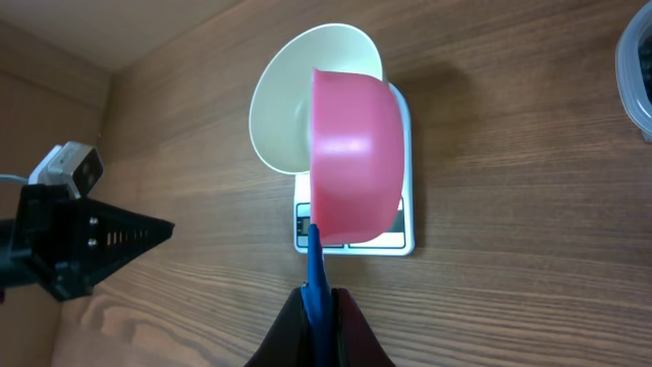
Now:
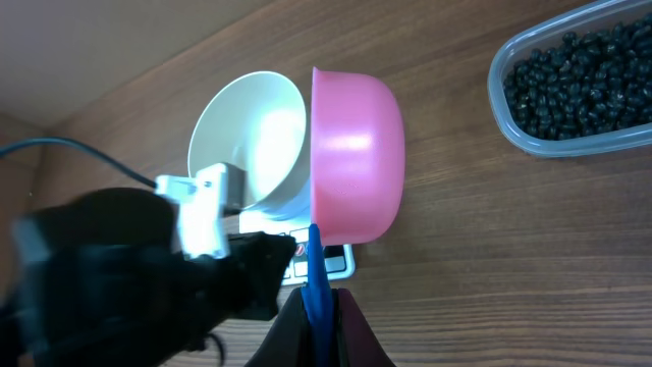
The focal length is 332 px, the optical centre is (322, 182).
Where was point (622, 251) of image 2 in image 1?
out of view
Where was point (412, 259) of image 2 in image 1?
[480, 246]
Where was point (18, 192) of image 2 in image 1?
[89, 131]
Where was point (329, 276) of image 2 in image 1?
[384, 253]
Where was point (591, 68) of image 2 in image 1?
out of view
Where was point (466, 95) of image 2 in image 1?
[574, 65]
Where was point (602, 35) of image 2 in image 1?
out of view
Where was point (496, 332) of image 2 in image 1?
[572, 340]
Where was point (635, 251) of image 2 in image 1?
out of view
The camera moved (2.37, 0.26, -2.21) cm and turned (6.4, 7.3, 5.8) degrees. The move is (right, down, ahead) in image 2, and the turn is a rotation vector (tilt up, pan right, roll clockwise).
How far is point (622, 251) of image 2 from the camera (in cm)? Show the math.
In image 1: out of view, so can't triangulate
Depth by eye ≈ 27.1 cm
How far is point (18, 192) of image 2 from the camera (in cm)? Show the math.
In image 1: (89, 131)
Lens distortion: small
With the camera's turn undone = (89, 131) rotated by (-6.4, -7.3, -5.8) degrees = (19, 193)
Parallax in x = 19 - 18 = 1 px, too small to triangulate
Depth by eye ≈ 79.7 cm
